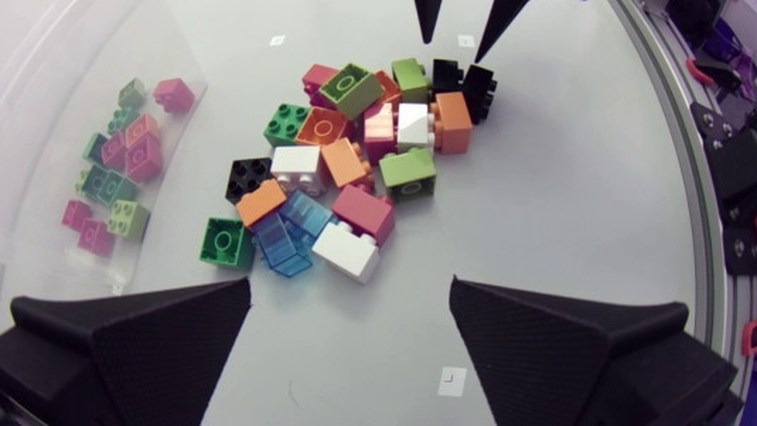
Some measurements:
Operator: If this photo were printed on thin paper and viewed from the printed side, on which side would the green duplo brick at column 228, row 249 be: right or left?
Robot: left
Operator: If this photo were rotated 90 degrees clockwise, would the green duplo brick at column 228, row 249 end up nearer the top or bottom?
Robot: top
